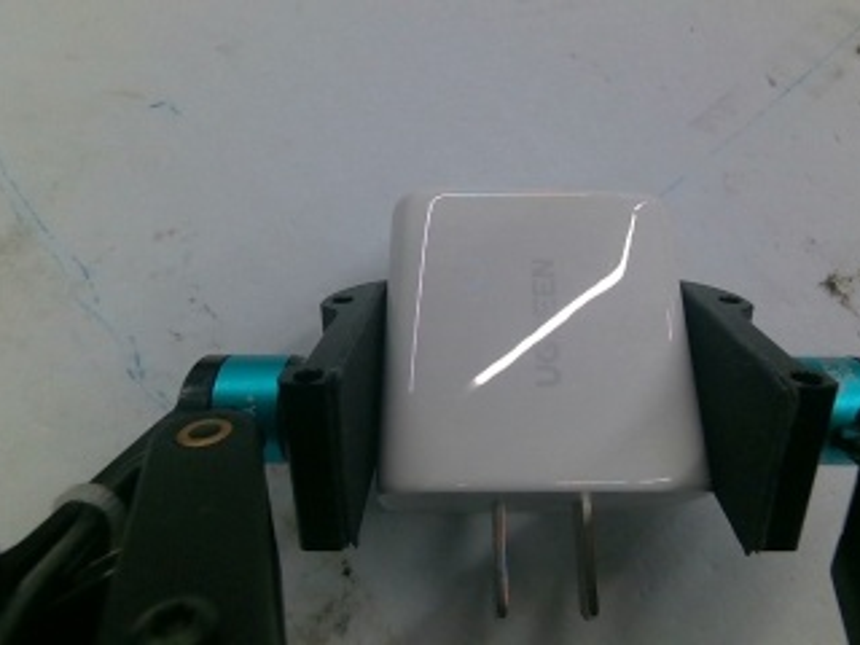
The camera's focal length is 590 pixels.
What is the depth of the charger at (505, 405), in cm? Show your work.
True size ≈ 4.3 cm
Opposite edges: (385, 405), (694, 405)
Apparent size = 694 − 385 = 309 px
Depth = focal length × true size / apparent size = 590 × 4.3 / 309 = 8.2 cm
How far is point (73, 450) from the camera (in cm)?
10.2
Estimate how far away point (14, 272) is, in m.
0.12
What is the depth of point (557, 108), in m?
0.14
